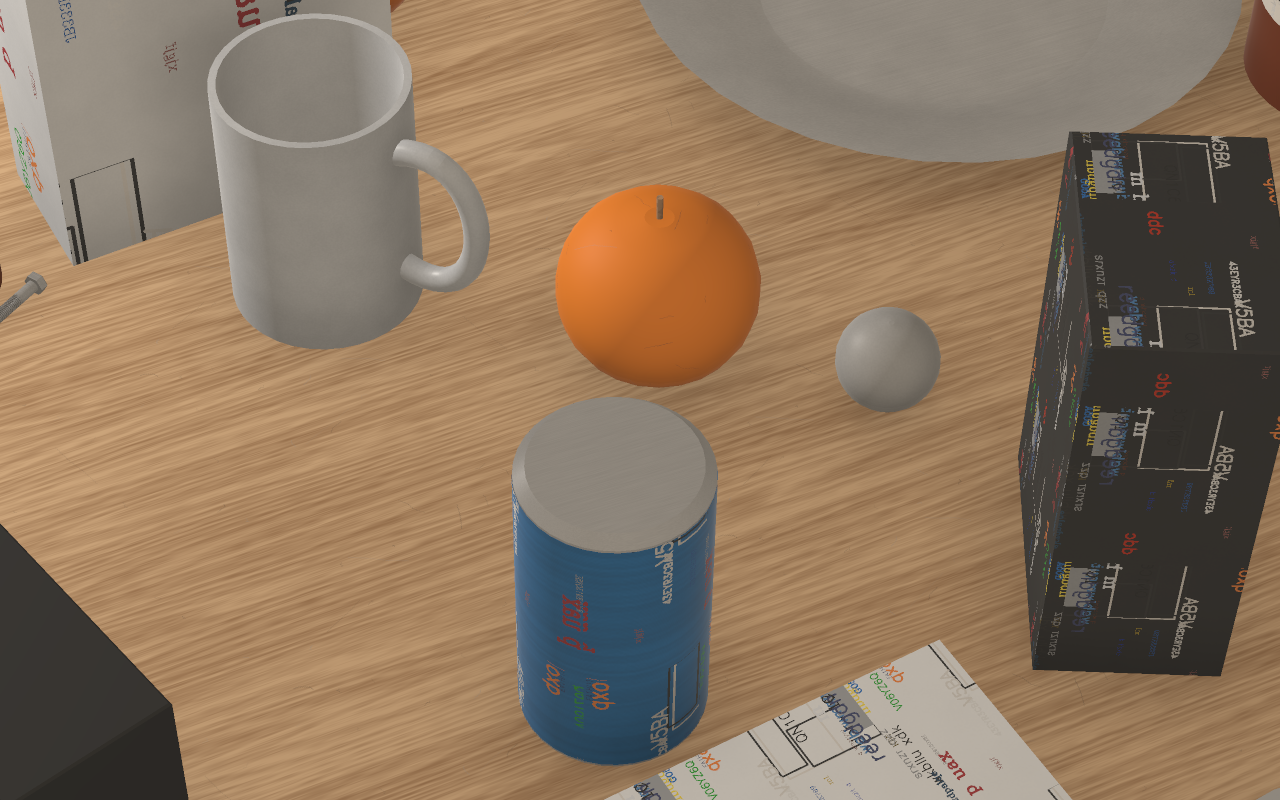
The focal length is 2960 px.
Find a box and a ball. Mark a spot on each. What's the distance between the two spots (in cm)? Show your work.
Box: pixel (1151, 402), depth ≈ 93.9 cm
Ball: pixel (887, 359), depth ≈ 109.8 cm
Offset across the image ≈ 7.2 cm
Depth offset = 109.8 - 93.9 = 15.9 cm
Distance = √(offset across the image² + depth offset²) = √(7.2² + 15.9²) = 17.5 cm
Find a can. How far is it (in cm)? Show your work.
Pixel: (613, 578)
Edge pixels: (515, 581), (712, 581)
Size in pixels = 712 - 515 = 197 px
Actual size ≈ 6.4 cm
Distance from the camera = focal length × actual size / size in pixels = 2960 × 6.4 / 197 = 96.2 cm
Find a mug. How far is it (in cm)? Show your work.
Pixel: (329, 199)
Edge pixels: (330, 14), (371, 339)
Size in pixels = √((371 - 330)² + (339 - 14)²) = 328 px
Actual size ≈ 12.6 cm
Distance from the camera = focal length × actual size / size in pixels = 2960 × 12.6 / 328 = 113.7 cm
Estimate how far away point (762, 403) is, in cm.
112.9
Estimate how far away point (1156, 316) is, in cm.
93.1
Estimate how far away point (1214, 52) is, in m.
1.238
